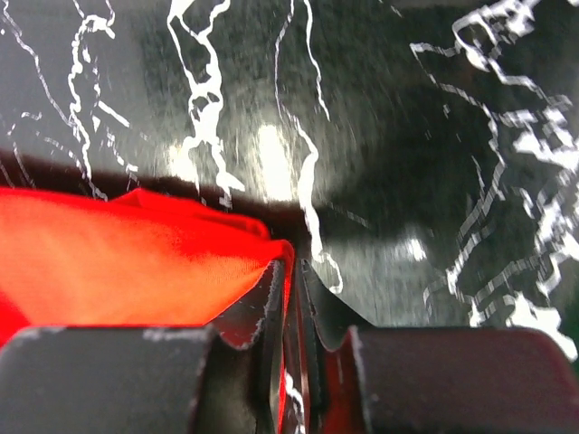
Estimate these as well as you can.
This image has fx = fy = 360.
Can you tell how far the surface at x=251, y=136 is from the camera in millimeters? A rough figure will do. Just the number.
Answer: 146
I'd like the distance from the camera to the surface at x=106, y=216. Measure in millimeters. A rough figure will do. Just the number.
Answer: 181
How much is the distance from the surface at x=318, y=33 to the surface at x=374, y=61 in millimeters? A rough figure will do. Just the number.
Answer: 21
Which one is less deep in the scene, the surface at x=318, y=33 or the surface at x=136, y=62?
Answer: surface at x=318, y=33
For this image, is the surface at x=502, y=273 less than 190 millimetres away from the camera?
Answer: Yep.
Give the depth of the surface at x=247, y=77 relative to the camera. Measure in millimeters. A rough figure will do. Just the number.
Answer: 135
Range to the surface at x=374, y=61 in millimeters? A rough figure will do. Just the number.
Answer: 120
